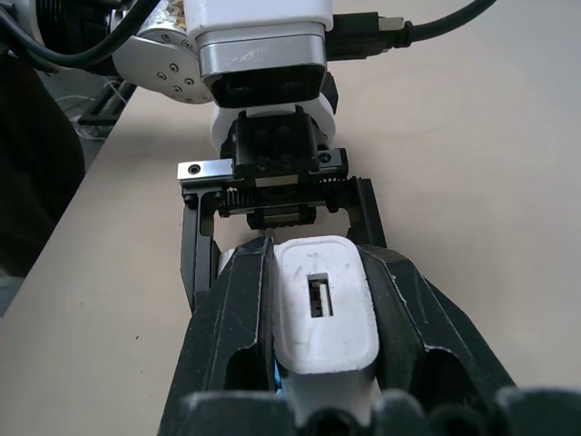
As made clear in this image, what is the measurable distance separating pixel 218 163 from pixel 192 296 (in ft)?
0.193

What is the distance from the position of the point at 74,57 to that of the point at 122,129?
0.132 m

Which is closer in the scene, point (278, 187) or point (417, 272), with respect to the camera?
point (417, 272)

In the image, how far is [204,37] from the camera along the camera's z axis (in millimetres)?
103

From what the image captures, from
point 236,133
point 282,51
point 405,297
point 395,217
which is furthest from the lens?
point 395,217

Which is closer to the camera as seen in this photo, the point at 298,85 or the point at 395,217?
the point at 298,85

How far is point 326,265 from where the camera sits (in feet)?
0.289

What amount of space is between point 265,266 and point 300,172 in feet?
0.227

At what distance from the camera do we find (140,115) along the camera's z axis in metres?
0.308

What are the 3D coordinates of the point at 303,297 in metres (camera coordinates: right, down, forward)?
(0.004, 0.018, 0.082)

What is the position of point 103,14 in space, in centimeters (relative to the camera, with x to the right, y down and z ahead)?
(-10.7, -11.9, 20.9)

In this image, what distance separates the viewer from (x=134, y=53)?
207 mm

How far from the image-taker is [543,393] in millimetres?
47

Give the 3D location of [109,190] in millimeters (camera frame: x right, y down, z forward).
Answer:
(-119, -18, 240)

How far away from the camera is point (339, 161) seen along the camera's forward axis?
149 millimetres

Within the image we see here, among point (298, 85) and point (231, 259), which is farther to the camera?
point (298, 85)

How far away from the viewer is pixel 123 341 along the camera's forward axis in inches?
6.35

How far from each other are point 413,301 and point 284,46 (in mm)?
79

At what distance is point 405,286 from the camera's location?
7.1cm

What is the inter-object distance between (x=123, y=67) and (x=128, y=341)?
0.526 ft

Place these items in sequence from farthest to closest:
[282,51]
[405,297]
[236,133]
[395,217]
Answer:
[395,217] > [236,133] > [282,51] > [405,297]

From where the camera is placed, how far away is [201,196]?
0.512 ft

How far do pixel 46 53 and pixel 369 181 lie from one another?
0.175 m
